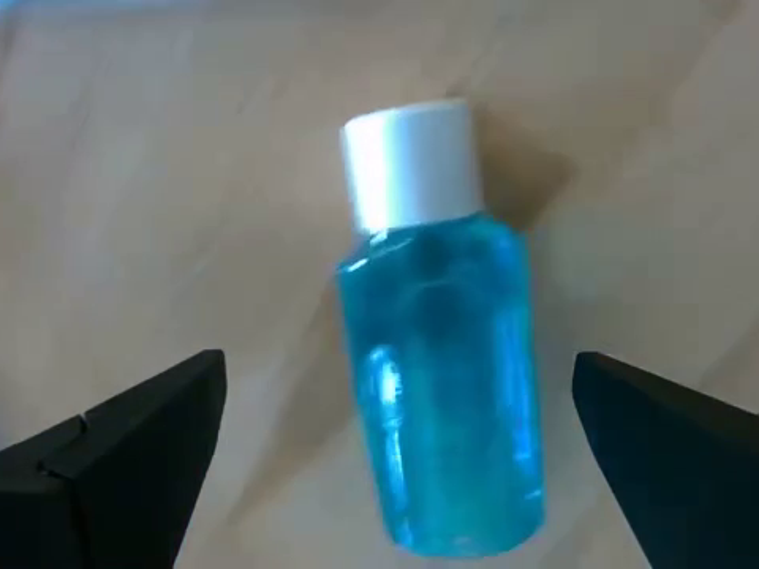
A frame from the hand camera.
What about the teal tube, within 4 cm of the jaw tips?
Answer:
Yep.
